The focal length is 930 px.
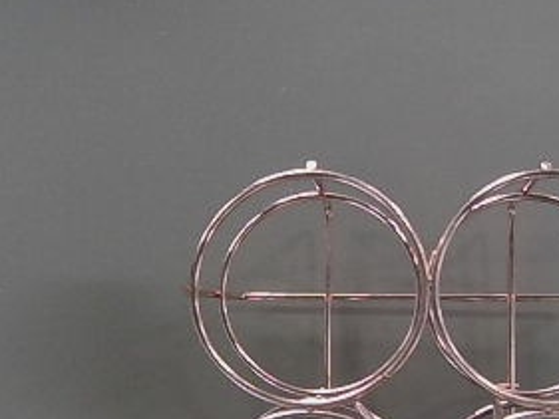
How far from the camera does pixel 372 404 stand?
0.448m

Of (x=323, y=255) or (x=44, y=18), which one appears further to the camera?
(x=44, y=18)

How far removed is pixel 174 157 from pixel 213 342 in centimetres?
9.6

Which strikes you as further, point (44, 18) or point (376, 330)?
point (44, 18)

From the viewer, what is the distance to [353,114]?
0.478m

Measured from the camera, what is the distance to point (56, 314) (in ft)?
1.528

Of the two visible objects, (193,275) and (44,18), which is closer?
(193,275)

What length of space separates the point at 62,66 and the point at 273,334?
17.4 centimetres

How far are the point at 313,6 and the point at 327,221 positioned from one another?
11.4 centimetres

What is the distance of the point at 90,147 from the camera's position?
0.482 meters

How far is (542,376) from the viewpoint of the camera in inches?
17.52

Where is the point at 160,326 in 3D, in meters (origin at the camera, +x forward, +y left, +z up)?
(0.462, 0.058, -0.058)

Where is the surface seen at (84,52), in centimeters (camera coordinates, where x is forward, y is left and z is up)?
(49.2, 9.8, 7.9)

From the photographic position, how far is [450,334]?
452mm

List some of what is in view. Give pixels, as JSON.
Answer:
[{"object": "basket", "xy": [430, 288]}]

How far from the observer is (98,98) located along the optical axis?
487 mm

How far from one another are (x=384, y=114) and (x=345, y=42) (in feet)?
0.141

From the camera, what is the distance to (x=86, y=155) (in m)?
0.481
